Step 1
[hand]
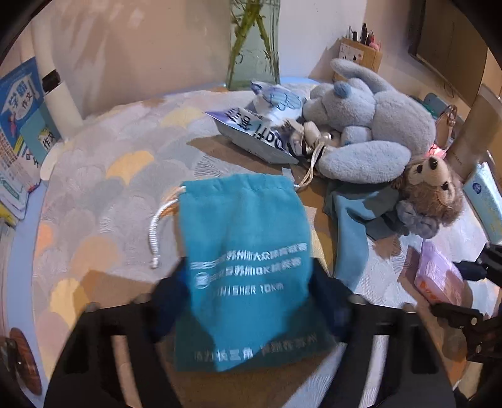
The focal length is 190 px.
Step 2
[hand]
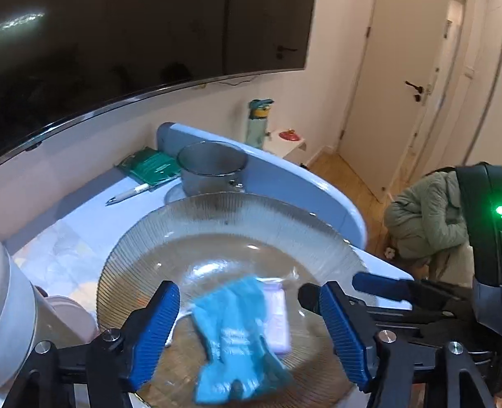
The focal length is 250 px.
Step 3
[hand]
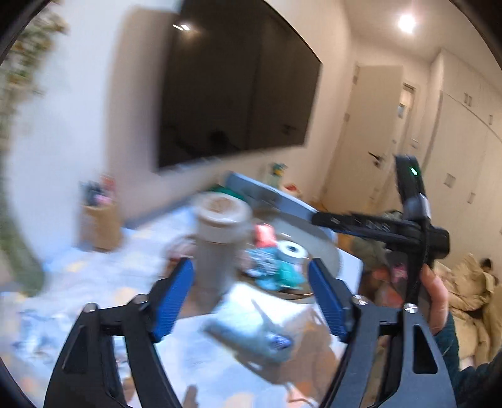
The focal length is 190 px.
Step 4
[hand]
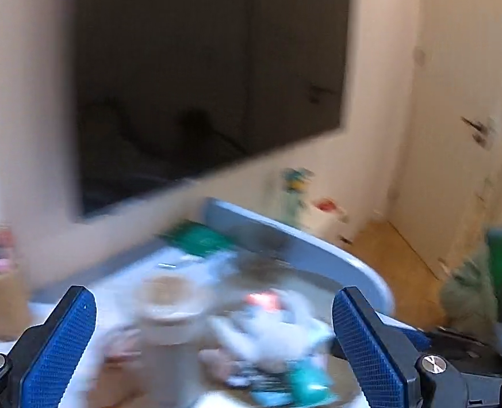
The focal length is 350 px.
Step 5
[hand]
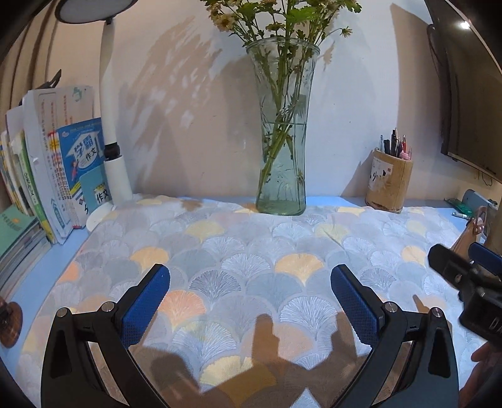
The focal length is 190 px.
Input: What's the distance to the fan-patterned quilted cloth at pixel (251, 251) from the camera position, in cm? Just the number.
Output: 24.4
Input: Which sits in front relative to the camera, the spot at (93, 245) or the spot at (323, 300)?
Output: spot at (323, 300)
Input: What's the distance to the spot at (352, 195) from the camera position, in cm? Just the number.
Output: 40.4
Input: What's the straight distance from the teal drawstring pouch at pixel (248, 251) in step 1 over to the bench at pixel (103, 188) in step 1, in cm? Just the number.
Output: 15.6
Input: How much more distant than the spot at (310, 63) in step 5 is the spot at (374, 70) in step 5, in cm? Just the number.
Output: 4.2
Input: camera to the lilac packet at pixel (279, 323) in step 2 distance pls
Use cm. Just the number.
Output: 23.8
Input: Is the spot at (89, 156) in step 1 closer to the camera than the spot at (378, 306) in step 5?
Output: no
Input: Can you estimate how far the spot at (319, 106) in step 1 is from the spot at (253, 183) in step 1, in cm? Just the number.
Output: 9.6
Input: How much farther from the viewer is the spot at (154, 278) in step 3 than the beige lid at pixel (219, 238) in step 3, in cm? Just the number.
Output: 11.1
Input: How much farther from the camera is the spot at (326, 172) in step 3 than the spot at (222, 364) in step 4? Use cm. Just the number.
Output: 199.2
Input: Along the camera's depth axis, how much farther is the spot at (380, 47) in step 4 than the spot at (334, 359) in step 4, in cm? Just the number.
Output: 107.3
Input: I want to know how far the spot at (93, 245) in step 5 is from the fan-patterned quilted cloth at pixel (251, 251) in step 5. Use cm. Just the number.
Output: 24.8
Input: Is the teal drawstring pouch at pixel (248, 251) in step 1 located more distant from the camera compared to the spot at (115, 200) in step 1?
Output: no
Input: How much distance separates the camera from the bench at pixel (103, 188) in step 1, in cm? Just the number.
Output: 15.0
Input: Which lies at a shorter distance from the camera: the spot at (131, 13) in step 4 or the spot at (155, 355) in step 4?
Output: spot at (155, 355) in step 4
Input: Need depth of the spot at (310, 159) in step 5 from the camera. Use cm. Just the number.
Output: 36.8
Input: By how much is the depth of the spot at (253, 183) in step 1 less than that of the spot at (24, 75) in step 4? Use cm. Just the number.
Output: 24.8
